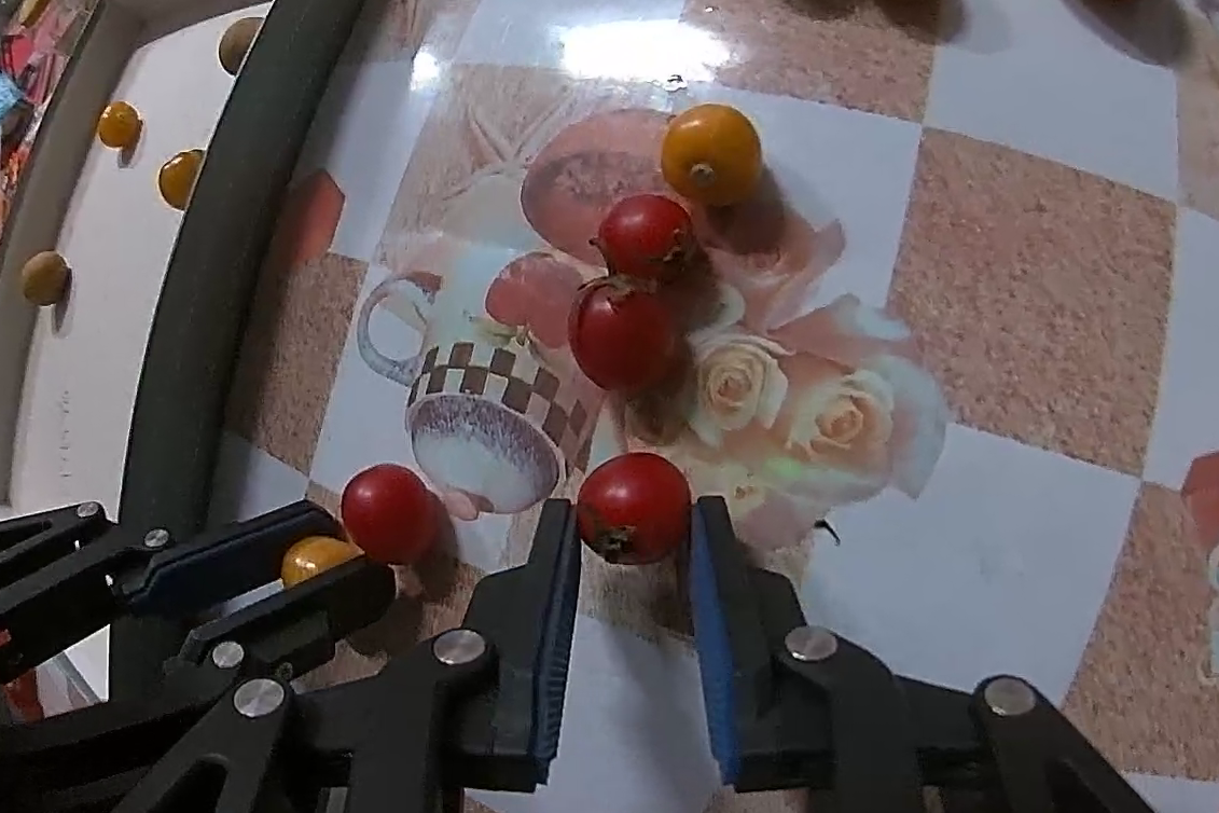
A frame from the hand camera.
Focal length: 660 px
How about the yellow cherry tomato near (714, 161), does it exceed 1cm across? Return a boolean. True
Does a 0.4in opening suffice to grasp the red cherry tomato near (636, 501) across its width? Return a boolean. False
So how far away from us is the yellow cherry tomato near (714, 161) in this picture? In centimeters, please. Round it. 13
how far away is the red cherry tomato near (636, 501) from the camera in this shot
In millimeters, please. 114
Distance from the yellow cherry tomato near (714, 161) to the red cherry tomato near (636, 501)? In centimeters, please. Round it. 7
